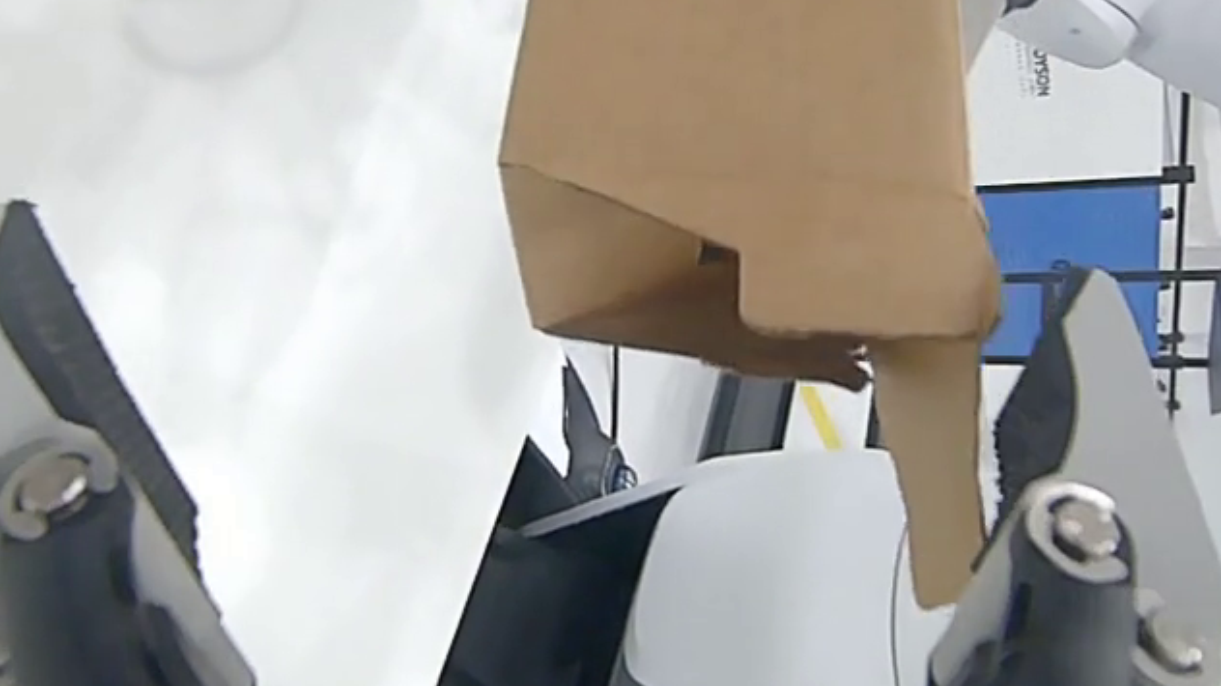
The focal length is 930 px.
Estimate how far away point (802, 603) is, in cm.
51.7
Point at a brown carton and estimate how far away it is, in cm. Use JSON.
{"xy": [735, 149], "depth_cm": 15.1}
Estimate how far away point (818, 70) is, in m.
0.158
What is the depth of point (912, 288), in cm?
14.0
